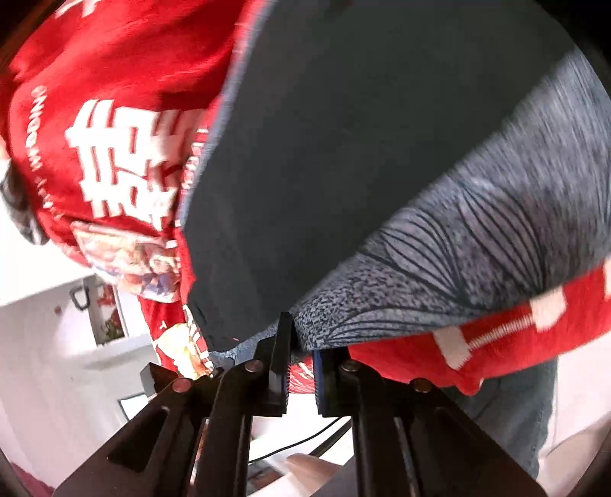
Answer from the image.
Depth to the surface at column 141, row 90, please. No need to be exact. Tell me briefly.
25 cm or so.

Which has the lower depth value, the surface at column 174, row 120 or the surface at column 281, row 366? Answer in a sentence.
That would be the surface at column 281, row 366.

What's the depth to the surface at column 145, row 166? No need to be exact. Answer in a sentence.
I'd say 38 cm.

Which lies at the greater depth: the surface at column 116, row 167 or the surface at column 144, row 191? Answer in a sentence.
The surface at column 144, row 191, it's more distant.

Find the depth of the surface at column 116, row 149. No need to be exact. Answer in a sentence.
It's about 33 cm away.

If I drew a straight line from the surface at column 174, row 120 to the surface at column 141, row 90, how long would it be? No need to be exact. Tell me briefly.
About 9 cm apart.

